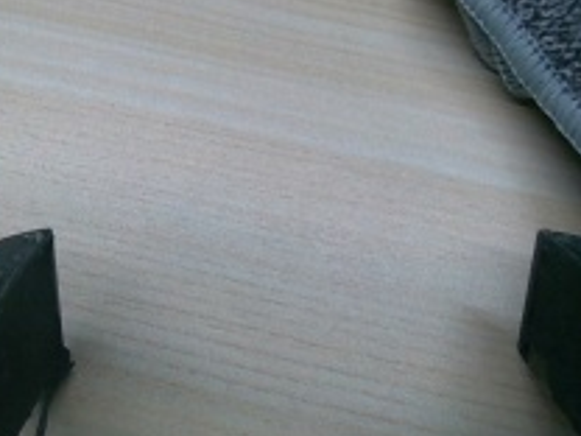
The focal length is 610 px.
sensor-to-point (9, 303) distance:
69 millimetres
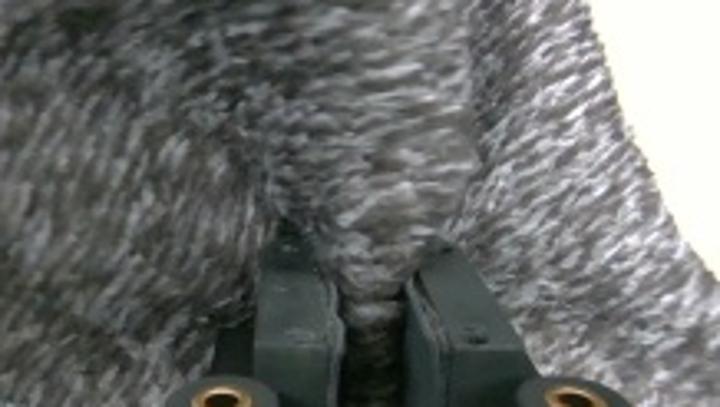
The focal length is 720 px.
sensor-to-point (668, 147) distance:
319 millimetres
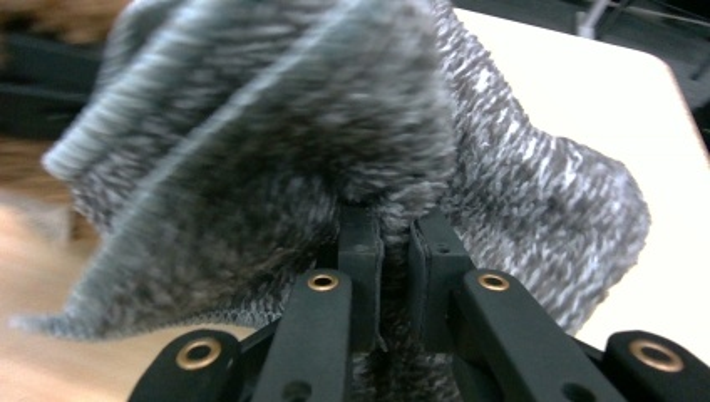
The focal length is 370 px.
sensor-to-point (267, 314) distance:
117 millimetres
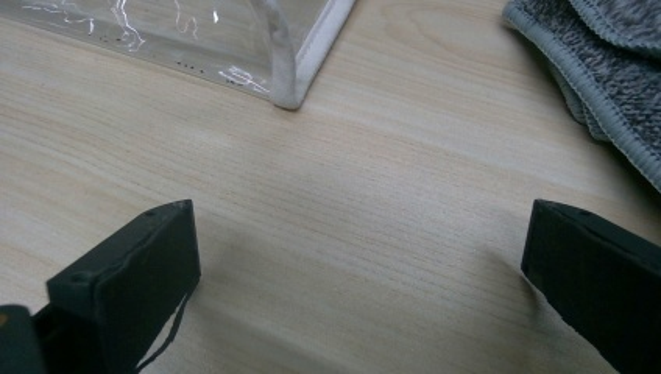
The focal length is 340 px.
sensor-to-point (304, 234) distance:
104 millimetres
